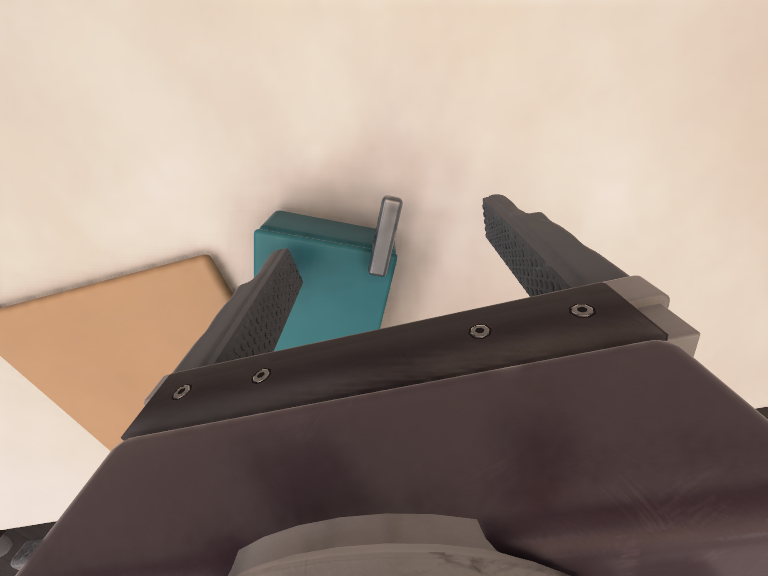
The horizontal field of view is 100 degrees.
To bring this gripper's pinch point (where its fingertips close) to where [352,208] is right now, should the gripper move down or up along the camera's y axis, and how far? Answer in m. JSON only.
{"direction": "up", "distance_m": 0.032}

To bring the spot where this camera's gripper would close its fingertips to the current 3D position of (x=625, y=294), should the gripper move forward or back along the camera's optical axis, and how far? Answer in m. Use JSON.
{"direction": "back", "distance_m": 0.105}

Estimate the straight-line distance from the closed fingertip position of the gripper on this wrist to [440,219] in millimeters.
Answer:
73

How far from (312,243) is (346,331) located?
0.232 ft

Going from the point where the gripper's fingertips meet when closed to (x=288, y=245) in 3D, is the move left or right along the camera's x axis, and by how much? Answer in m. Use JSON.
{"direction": "left", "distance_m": 0.060}

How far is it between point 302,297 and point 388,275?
2.37 inches

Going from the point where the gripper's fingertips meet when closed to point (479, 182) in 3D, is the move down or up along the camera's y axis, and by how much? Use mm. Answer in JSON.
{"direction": "up", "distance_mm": 48}

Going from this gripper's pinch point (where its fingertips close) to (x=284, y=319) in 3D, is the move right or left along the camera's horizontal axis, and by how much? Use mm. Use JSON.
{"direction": "left", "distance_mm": 51}

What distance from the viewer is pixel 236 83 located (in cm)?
19.5

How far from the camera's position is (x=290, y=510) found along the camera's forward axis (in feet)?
0.151

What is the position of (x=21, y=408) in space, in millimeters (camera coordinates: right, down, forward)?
(-382, 127, 339)

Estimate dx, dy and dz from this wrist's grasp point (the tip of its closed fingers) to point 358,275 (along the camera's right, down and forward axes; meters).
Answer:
(-0.018, 0.018, 0.026)

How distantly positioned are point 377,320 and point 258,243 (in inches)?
3.68

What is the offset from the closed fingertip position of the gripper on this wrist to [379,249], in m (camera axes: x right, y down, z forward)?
(-0.004, 0.003, 0.005)

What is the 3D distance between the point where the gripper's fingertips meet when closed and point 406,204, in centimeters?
6.2

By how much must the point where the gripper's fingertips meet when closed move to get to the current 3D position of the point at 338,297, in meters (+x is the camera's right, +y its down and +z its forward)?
(-0.032, 0.032, 0.034)

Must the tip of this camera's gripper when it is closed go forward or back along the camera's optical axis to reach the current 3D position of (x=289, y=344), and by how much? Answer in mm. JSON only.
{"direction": "forward", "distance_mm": 54}

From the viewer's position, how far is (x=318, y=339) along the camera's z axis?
23.6cm

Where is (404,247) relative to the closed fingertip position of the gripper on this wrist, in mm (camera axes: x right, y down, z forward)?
(14, -6, 66)

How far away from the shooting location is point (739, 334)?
0.297 metres
